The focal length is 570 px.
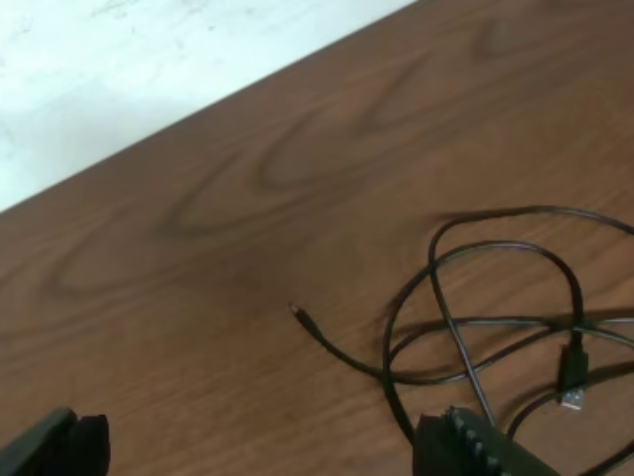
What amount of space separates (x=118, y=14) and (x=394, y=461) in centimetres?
38.3

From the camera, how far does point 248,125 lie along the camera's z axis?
0.534 meters

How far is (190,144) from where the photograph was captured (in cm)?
52.9

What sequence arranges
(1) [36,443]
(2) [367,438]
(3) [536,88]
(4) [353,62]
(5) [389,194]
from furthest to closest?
(4) [353,62] → (3) [536,88] → (5) [389,194] → (2) [367,438] → (1) [36,443]

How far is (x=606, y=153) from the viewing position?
48.8 centimetres

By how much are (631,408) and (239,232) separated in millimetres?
310

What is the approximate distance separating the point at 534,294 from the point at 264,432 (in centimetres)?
22.3

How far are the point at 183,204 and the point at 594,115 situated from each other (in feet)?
1.185

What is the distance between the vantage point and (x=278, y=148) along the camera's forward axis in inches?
20.45

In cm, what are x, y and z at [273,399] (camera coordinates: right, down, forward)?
(-3.3, 11.8, 41.6)

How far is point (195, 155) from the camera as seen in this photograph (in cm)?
52.3

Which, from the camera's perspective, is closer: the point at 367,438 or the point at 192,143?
the point at 367,438

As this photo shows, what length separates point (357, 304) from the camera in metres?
0.445

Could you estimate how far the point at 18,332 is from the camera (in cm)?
45.6

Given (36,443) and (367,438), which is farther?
(367,438)

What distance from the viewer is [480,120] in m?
0.515

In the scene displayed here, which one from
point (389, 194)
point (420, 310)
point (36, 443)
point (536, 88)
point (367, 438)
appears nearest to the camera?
point (36, 443)

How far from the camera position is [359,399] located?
41.1 centimetres

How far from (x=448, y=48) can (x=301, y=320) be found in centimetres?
30.2

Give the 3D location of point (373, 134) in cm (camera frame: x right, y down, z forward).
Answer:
(4.9, -9.3, 51.8)

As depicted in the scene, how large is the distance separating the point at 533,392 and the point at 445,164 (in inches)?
7.72

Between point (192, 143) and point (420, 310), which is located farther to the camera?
point (192, 143)

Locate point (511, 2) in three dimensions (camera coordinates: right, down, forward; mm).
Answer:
(188, -230, 575)
